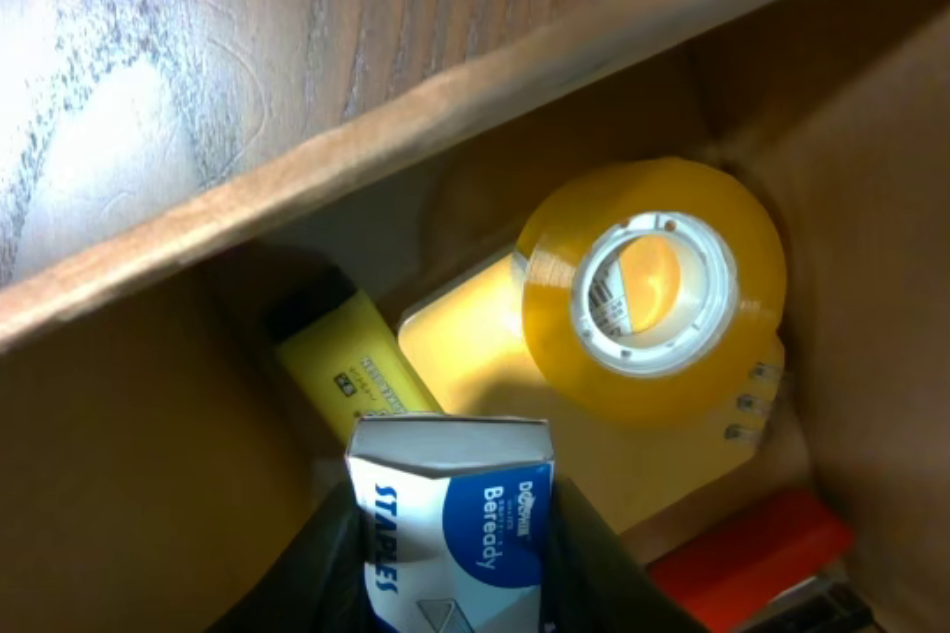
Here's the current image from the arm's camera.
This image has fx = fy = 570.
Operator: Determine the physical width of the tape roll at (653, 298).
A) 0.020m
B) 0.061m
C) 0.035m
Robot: B)
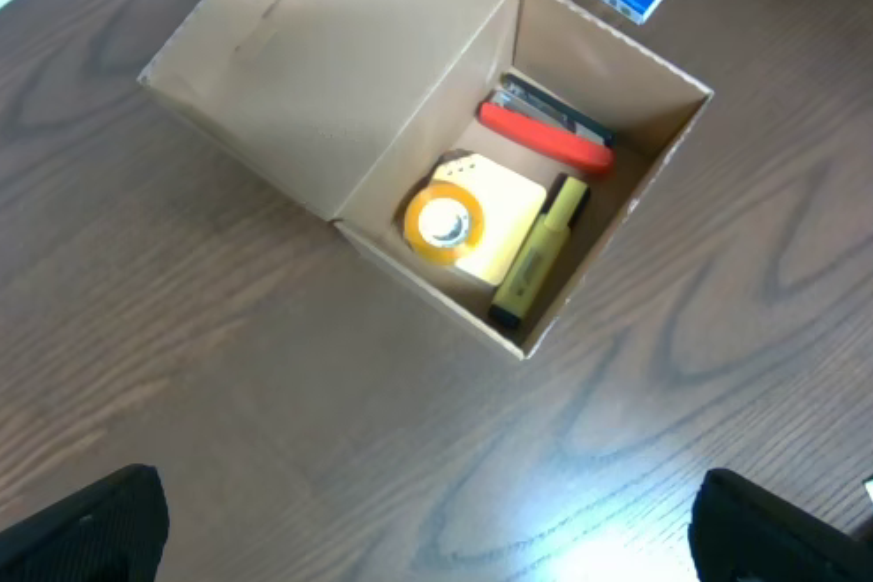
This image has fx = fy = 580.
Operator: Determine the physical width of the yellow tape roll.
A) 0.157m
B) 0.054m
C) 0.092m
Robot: B)
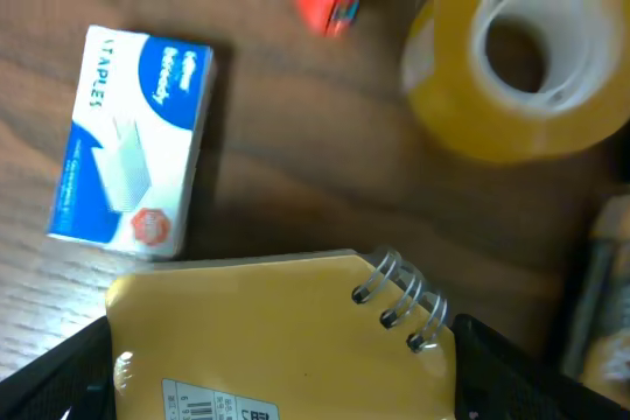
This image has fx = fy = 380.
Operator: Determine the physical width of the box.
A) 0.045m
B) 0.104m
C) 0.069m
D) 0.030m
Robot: D)
